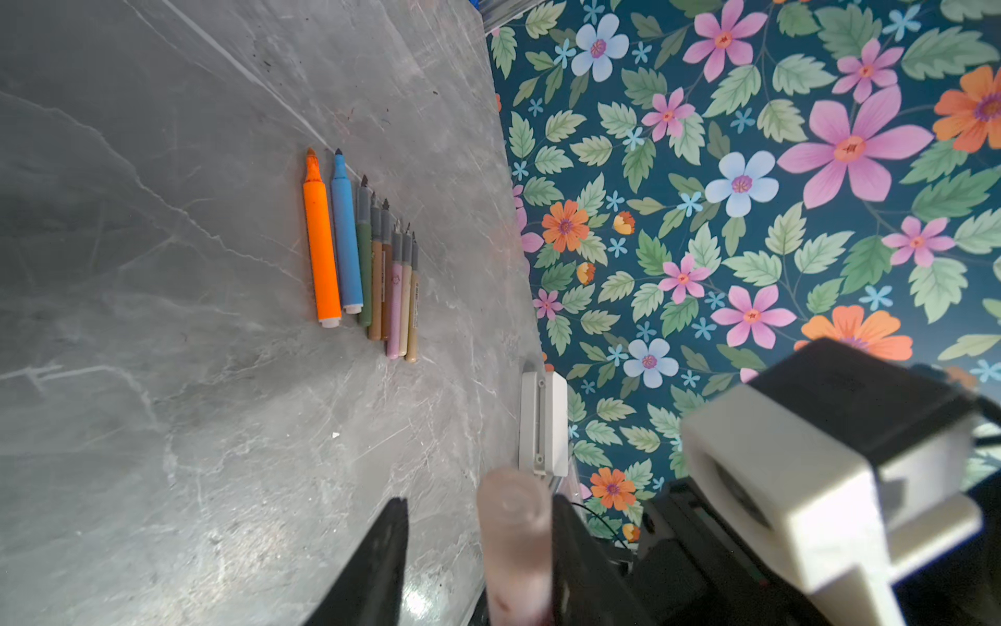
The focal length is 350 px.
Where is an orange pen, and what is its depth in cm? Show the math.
Position in the image: (314, 190)
Edges: (309, 148), (331, 327)
Size in the image = √((331 - 309)² + (327 - 148)²) = 180 px
Actual size ≈ 12.3 cm
Distance = focal length · actual size / size in the image = 350 · 12.3 / 180 = 23.9 cm
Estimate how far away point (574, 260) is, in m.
0.665
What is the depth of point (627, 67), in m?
0.561
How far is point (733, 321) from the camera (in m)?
0.567
